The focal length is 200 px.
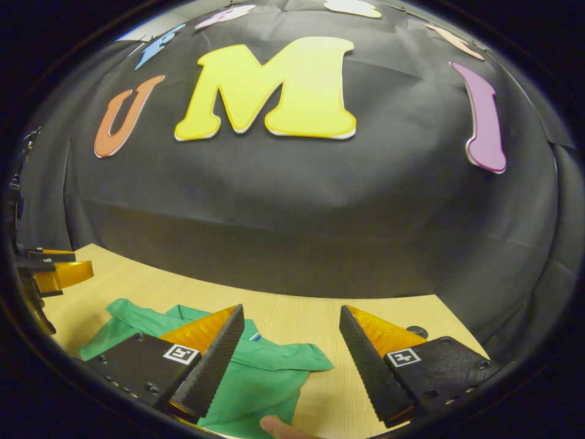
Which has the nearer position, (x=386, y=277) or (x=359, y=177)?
(x=359, y=177)

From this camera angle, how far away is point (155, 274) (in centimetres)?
38.2

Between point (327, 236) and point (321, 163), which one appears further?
point (327, 236)

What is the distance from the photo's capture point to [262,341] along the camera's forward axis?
0.841 feet

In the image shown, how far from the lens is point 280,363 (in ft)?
0.662

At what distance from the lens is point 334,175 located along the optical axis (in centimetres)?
28.9

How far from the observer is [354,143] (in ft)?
0.895

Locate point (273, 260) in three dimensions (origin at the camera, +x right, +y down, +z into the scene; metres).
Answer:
(-0.035, 0.086, 0.353)

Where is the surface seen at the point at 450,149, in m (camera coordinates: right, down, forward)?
(0.276, -0.144, 0.233)

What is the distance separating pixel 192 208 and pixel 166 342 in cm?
31.1

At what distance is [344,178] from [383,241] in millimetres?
143

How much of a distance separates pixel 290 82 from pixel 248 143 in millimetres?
157

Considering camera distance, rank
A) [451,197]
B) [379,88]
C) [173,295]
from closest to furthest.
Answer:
[379,88], [451,197], [173,295]

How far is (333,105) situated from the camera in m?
0.264

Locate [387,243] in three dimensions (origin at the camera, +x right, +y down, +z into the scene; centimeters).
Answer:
(17.0, 4.8, 31.6)

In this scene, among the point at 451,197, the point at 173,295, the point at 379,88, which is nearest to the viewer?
the point at 379,88

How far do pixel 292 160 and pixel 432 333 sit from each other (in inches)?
18.25

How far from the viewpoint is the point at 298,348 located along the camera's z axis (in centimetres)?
23.7

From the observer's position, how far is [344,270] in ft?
1.149

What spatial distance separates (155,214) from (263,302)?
0.312m

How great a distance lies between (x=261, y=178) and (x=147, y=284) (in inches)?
14.98

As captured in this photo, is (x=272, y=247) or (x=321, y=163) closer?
(x=321, y=163)

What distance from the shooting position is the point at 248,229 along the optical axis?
33.0cm
